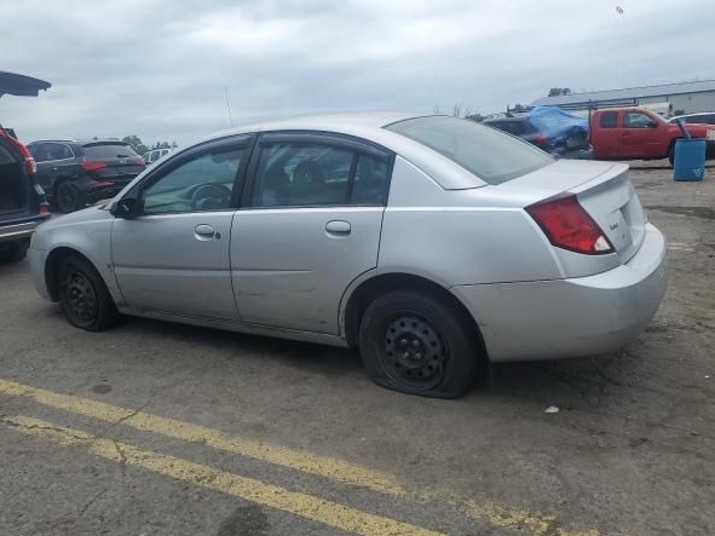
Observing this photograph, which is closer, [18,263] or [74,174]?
[18,263]

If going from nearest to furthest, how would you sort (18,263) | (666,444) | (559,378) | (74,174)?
(666,444), (559,378), (18,263), (74,174)

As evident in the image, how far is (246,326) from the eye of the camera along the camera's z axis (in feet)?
13.7

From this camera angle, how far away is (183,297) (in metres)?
4.35

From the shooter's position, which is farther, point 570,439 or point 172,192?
point 172,192

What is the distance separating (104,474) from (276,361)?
4.79 feet

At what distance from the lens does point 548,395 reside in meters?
3.51

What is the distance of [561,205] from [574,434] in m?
1.10

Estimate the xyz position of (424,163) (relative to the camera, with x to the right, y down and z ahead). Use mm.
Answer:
(352, -549, 3402)

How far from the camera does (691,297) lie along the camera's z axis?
199 inches

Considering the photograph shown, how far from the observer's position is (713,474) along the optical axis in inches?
105

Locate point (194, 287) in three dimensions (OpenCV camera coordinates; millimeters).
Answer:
(-1075, 127, 4261)

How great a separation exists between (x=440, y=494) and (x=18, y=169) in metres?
6.89

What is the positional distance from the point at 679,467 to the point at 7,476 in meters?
3.03

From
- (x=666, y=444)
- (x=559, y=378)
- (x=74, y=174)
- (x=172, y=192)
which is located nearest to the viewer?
(x=666, y=444)

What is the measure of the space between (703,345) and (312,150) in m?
2.72

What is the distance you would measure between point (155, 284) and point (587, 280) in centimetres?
288

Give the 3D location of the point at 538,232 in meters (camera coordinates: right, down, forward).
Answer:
(0.85, -0.16, 3.01)

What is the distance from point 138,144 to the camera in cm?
2378

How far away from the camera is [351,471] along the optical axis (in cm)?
292

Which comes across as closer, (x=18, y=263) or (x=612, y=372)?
(x=612, y=372)

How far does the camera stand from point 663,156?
17.8m

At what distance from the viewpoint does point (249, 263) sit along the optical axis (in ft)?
12.9
